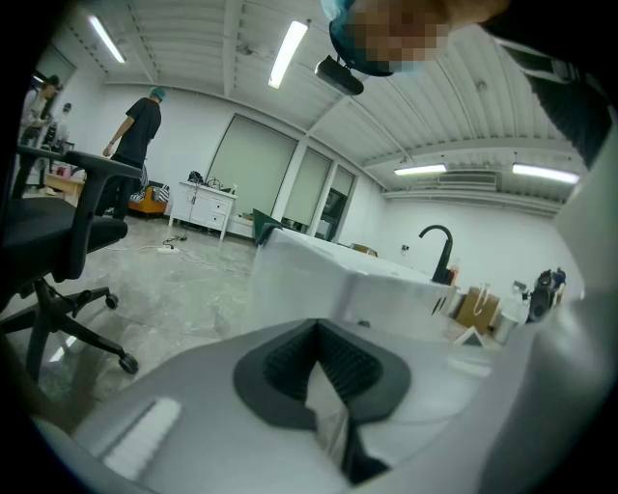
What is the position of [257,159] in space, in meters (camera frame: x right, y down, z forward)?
(-1.105, -1.794, 2.599)

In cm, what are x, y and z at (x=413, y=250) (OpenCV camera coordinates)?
(256.9, 8.0, 320.7)

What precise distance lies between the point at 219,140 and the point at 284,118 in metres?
1.338

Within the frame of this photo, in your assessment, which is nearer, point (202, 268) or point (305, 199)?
point (202, 268)

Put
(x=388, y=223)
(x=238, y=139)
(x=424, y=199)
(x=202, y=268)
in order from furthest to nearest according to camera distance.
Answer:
(x=388, y=223)
(x=424, y=199)
(x=238, y=139)
(x=202, y=268)

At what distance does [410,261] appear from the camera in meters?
3.216

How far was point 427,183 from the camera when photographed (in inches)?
110.82

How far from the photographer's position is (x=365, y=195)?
149.26 inches

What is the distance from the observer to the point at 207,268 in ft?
3.528

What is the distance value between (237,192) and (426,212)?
4.441 m

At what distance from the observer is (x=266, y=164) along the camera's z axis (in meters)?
2.702

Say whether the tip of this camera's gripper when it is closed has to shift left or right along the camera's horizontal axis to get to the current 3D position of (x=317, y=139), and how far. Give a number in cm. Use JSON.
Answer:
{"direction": "right", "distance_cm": 11.5}

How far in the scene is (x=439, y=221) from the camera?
276.0cm

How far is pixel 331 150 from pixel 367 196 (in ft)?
5.192

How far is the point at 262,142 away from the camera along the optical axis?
2530mm

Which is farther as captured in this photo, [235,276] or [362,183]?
[362,183]

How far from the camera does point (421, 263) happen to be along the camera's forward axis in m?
2.981

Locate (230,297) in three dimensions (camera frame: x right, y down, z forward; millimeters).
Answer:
(-531, 331, 848)

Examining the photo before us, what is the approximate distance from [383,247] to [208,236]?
423.0cm

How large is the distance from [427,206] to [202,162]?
203.18 inches

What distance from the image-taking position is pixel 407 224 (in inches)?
136.21

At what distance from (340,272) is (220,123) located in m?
3.569

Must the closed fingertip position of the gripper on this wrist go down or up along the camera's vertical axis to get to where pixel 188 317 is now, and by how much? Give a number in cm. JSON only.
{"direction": "down", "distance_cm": 29.0}

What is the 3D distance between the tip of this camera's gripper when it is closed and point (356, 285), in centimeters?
9.1

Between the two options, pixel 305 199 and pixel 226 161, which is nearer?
pixel 226 161

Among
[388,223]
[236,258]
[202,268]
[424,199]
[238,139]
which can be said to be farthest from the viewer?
[388,223]

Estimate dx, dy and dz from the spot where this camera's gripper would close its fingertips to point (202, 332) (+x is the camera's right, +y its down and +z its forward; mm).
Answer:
(-498, 331, 395)
